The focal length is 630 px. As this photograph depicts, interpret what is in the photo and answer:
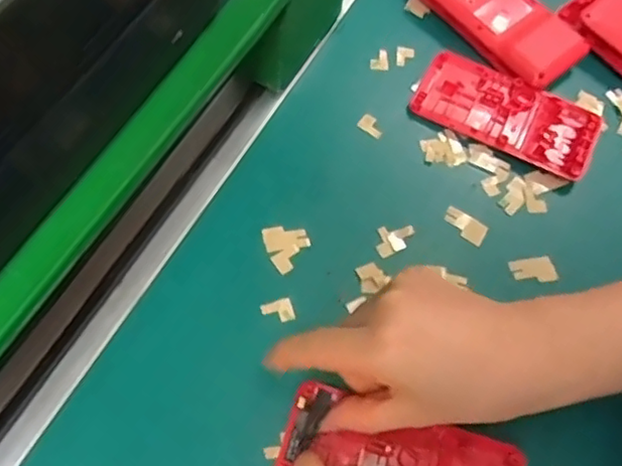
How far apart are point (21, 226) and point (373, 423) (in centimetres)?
20.6

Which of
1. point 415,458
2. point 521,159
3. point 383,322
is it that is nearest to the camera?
point 383,322

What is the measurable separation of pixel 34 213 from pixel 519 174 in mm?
306

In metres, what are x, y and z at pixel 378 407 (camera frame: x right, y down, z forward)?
(0.033, 0.085, 0.316)

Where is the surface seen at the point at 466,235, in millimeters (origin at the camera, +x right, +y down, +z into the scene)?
(97, 1, 402)

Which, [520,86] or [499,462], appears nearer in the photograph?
[499,462]

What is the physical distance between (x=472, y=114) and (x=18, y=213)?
11.75 inches

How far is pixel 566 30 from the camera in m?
0.457

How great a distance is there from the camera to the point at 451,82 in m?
0.445

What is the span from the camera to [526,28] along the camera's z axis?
1.484 ft

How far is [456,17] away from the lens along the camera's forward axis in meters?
0.463

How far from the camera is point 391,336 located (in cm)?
28.4

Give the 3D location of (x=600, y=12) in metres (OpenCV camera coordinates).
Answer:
(0.211, -0.162, 0.467)

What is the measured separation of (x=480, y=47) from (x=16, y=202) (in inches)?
13.07

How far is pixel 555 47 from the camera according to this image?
45.4 cm

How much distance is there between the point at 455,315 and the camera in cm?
30.1

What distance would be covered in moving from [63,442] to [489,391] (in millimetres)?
683

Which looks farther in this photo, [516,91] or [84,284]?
[516,91]

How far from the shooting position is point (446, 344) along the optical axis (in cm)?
29.0

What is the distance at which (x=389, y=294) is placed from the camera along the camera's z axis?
299mm

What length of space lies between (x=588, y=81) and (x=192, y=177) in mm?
299

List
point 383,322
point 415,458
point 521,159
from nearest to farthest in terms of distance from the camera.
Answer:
point 383,322 < point 415,458 < point 521,159

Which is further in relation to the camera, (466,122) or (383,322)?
(466,122)
